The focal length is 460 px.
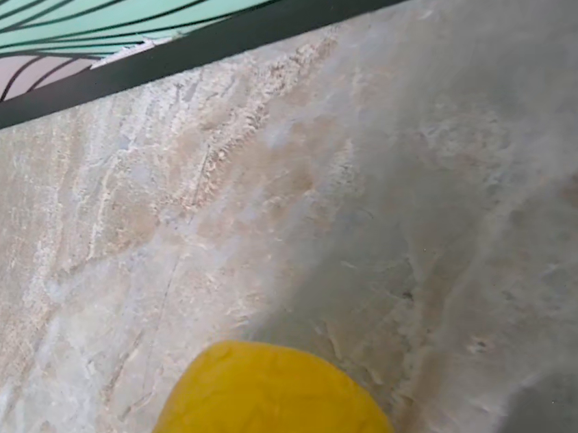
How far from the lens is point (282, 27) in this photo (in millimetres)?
152

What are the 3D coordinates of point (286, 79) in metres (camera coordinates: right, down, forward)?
(-0.001, -0.040, 0.145)

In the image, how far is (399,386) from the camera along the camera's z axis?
0.113 m

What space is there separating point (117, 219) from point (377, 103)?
0.364 ft

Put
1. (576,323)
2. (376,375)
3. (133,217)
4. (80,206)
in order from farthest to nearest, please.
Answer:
(80,206)
(133,217)
(376,375)
(576,323)

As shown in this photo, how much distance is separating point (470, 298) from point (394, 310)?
1.8cm

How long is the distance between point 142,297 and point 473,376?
0.373 ft

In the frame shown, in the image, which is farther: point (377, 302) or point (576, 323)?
point (377, 302)

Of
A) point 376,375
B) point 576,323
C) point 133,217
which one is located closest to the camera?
point 576,323

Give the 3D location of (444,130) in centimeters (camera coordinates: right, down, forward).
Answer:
(3.9, -2.0, 11.5)

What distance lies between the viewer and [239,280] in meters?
0.144

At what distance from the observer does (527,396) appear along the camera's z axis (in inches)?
3.86

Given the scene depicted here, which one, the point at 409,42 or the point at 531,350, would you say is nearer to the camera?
the point at 531,350

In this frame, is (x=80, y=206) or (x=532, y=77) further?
(x=80, y=206)

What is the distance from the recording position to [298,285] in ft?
0.434

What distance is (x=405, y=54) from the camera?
124mm

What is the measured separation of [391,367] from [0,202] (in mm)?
215

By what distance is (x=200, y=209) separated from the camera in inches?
6.20

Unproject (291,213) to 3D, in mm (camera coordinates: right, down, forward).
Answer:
(1, -1, 137)

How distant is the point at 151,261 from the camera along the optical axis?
16.8 cm

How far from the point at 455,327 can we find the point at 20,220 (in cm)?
20.5

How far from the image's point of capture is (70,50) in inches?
8.83
